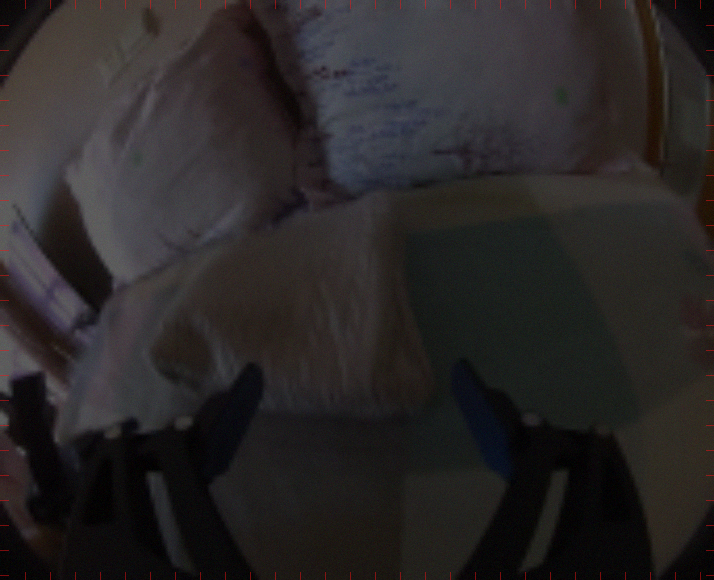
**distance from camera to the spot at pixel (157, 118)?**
The camera sees the spot at pixel (157, 118) at a depth of 24.2 cm.

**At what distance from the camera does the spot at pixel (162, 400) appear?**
The spot at pixel (162, 400) lies at roughly 24.6 cm from the camera.

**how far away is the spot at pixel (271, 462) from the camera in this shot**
The z-distance from the camera to the spot at pixel (271, 462) is 17.7 cm.

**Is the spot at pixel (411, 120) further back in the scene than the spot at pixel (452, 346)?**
Yes.

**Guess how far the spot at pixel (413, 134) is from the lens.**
From the look of it, the spot at pixel (413, 134) is 27.2 cm from the camera.

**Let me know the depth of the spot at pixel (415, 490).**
In this image, the depth of the spot at pixel (415, 490) is roughly 13.8 cm.

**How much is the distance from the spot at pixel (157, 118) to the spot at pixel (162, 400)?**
A string stretched from the spot at pixel (157, 118) to the spot at pixel (162, 400) would measure 36.4 cm.

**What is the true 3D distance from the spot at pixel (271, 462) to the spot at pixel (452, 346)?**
The segment joining the spot at pixel (271, 462) and the spot at pixel (452, 346) has a length of 16.7 cm.

